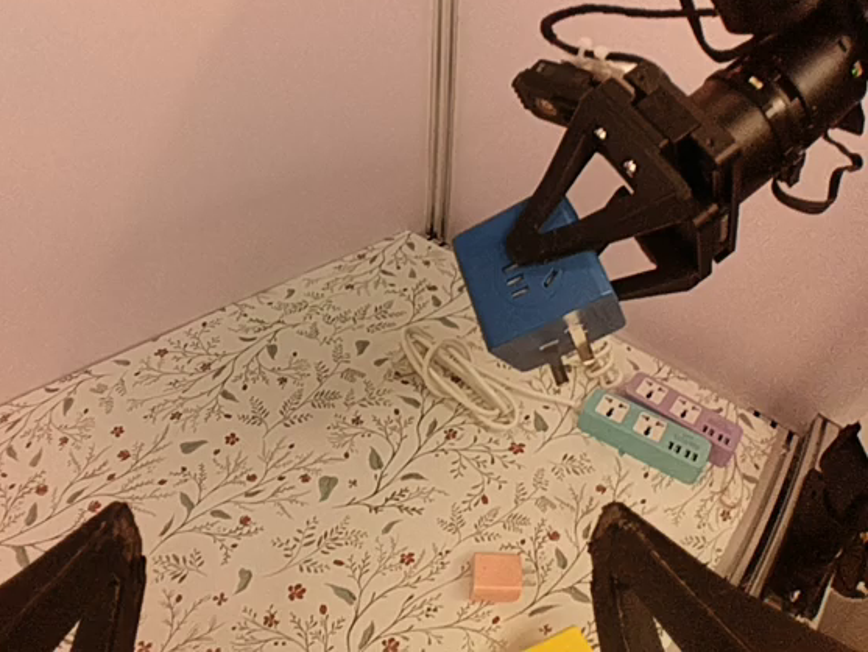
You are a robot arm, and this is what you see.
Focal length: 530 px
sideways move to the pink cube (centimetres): right: 11.2
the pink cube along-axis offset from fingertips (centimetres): 19.0
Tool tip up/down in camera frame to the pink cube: down
